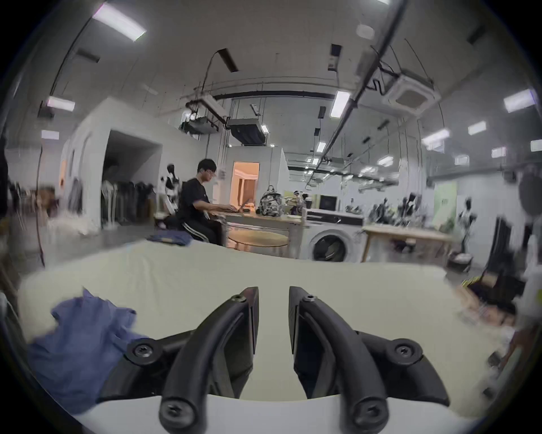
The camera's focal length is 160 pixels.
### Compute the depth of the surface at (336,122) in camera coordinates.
Close to 675.5 cm.

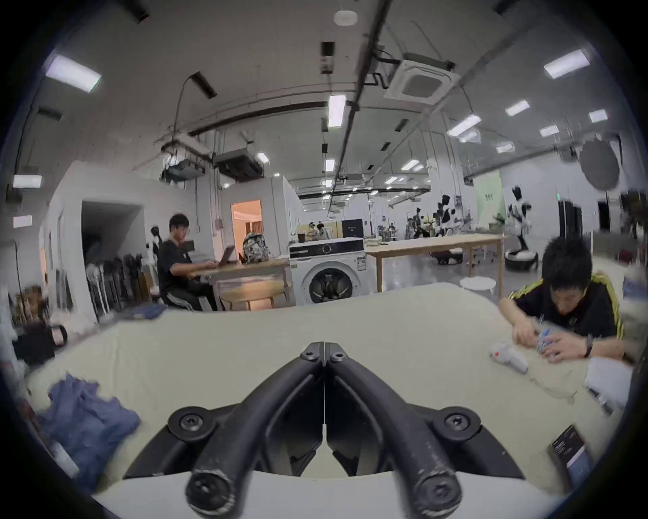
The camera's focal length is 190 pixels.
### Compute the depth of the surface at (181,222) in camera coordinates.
Close to 152.5 cm.

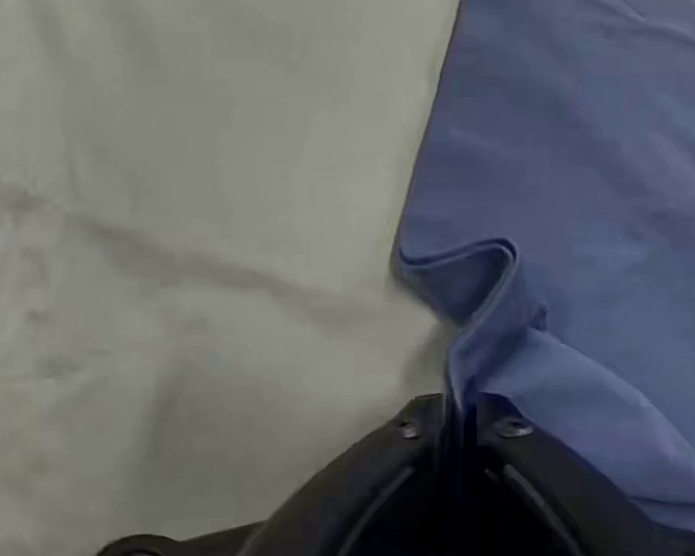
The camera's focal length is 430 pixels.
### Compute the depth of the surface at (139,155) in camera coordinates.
Close to 16.7 cm.

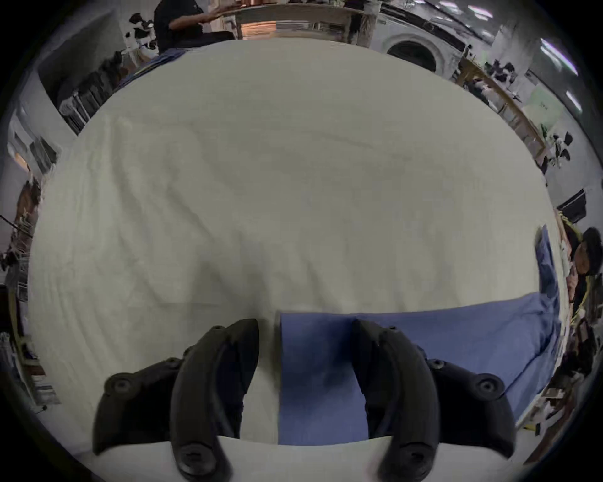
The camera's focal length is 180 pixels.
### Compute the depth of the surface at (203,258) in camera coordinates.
Close to 10.7 cm.

